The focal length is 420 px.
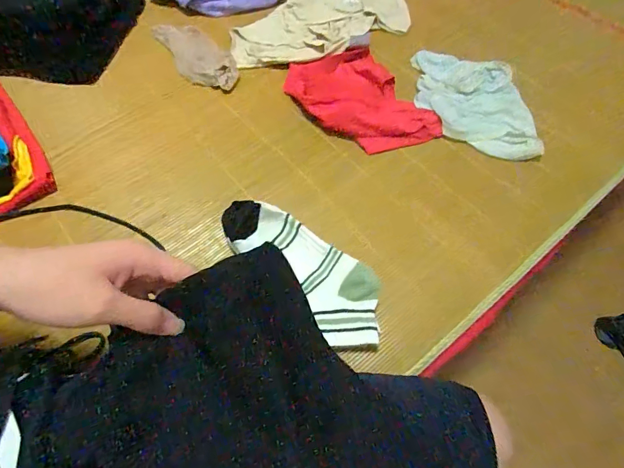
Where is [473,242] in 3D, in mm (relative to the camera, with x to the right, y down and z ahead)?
(195, 10, 504)

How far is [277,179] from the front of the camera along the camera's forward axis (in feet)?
1.760

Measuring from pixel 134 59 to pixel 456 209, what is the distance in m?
0.535

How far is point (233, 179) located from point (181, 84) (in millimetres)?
198

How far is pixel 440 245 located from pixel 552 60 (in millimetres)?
395

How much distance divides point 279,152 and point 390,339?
0.913ft

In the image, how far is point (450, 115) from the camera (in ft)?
1.887

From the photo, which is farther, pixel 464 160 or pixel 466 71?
pixel 466 71

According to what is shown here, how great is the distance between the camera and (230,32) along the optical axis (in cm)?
66.9

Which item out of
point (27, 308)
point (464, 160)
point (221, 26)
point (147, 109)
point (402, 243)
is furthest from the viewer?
point (221, 26)

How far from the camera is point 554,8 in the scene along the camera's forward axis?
0.691 m

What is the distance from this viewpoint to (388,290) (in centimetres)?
46.9

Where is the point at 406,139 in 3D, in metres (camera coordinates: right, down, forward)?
(0.128, -0.127, 0.560)

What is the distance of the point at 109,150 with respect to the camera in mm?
563

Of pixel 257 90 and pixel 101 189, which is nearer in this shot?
pixel 101 189

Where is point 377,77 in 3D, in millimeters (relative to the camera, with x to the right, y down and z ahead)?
(91, -218, 578)

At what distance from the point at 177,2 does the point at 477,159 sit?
1.799ft

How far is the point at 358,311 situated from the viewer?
0.447 m

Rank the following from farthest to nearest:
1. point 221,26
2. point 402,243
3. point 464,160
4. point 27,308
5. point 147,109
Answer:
point 221,26 → point 147,109 → point 464,160 → point 402,243 → point 27,308

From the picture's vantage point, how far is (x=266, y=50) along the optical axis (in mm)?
654

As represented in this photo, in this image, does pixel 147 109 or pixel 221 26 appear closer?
pixel 147 109

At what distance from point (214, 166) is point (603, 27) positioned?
630 mm

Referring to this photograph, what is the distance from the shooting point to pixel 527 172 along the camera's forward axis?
53.6 centimetres
